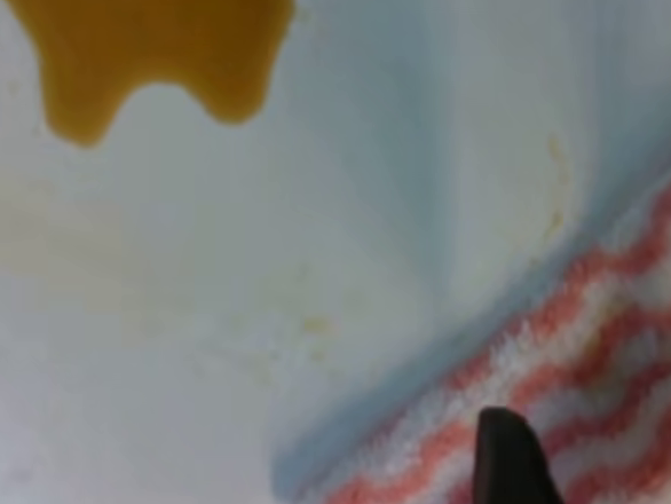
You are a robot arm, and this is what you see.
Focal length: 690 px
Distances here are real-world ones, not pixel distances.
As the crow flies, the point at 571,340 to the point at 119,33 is 12.9 cm.
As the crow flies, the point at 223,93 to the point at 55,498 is 10.9 cm.
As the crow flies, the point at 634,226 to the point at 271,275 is 8.8 cm.
